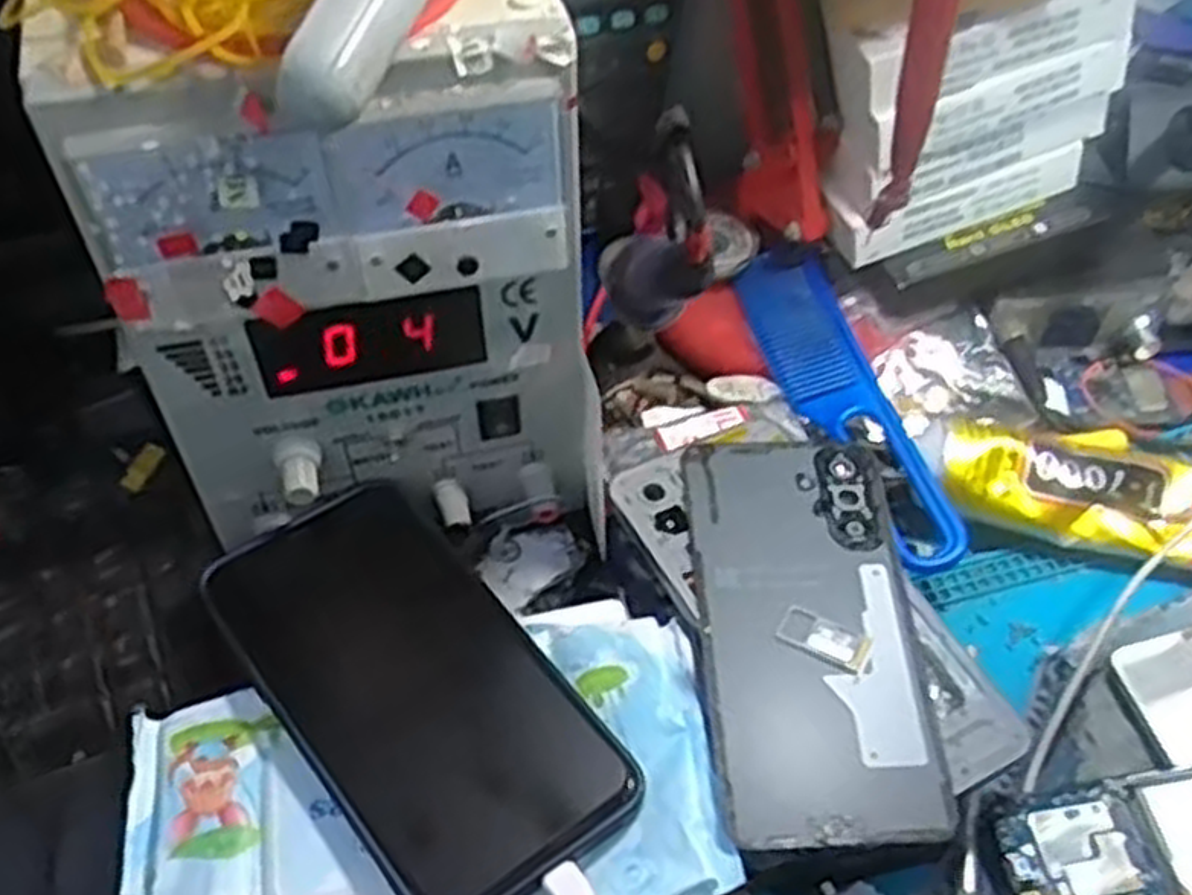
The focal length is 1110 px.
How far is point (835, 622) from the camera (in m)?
0.377
